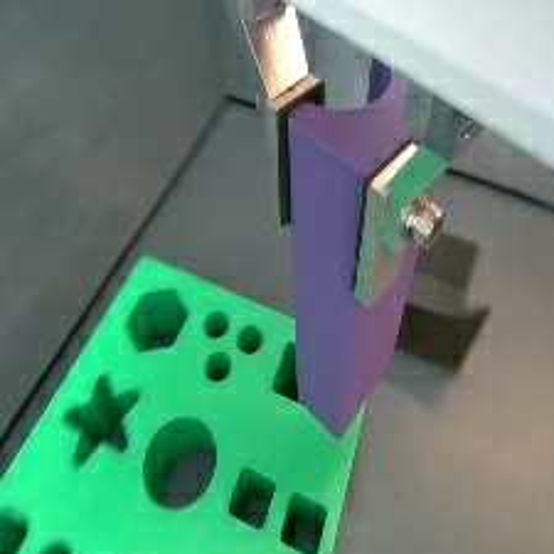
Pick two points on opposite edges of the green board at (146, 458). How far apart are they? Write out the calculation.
True span: about 23.4 cm
Opposite edges: (31, 433), (343, 502)
Apparent span = sqrt((343 - 31)^2 + (502 - 433)^2) = 320 px
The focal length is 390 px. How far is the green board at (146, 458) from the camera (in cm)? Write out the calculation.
Depth = focal length * true span / apparent span = 390 * 23.4 / 320 = 28.5 cm
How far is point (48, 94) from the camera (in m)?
0.345
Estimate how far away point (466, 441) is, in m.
0.348
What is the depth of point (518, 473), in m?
0.336
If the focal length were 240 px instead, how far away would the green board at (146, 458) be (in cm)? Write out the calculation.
Depth = focal length * true span / apparent span = 240 * 23.4 / 320 = 17.6 cm
